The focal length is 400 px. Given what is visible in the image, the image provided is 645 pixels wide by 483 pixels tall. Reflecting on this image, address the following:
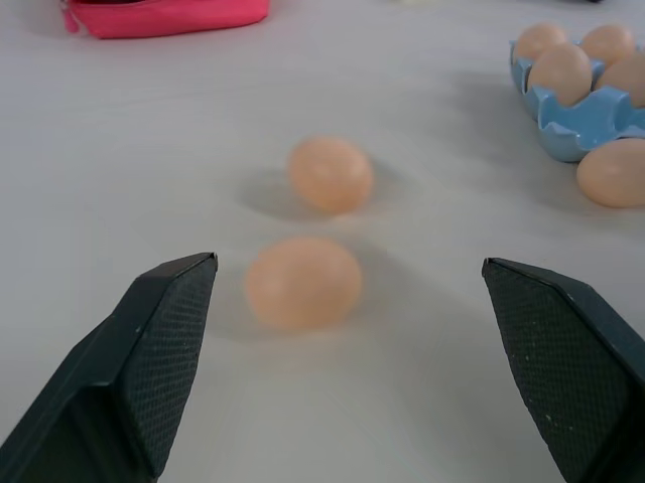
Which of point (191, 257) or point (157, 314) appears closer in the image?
point (157, 314)

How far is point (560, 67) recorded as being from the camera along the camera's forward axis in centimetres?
27.0

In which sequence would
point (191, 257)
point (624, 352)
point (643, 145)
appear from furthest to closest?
point (643, 145) > point (191, 257) > point (624, 352)

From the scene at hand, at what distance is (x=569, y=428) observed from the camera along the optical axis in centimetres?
6.8

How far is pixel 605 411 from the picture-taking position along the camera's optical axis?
6.1 cm

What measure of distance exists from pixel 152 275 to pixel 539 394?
7.9 centimetres

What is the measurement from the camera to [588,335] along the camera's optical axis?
0.064m

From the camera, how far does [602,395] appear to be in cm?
6.1

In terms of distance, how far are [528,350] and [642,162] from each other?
193 millimetres

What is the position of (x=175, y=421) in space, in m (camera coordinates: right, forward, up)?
(-0.027, 0.074, -0.034)

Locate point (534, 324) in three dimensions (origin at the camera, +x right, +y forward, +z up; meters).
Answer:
(0.043, 0.079, -0.016)

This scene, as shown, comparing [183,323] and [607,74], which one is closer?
[183,323]

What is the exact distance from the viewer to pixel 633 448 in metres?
0.056

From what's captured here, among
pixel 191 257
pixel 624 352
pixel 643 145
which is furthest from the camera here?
pixel 643 145

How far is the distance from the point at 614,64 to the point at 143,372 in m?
0.335

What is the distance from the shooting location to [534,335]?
7.9cm

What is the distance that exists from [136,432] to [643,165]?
0.851 ft

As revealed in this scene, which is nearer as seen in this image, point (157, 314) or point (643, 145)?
point (157, 314)

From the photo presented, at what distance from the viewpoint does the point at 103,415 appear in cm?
5.7

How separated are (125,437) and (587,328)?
7.5 centimetres

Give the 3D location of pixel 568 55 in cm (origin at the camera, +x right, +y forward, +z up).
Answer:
(17.0, 27.0, 12.9)

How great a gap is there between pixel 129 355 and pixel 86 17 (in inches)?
17.99

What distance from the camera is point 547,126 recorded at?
0.856 feet
